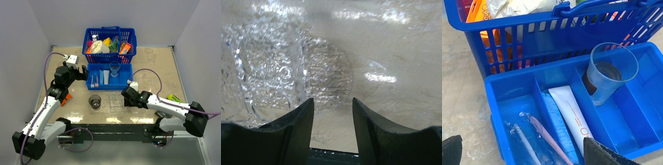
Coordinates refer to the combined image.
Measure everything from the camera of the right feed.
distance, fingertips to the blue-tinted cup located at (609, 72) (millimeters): 300
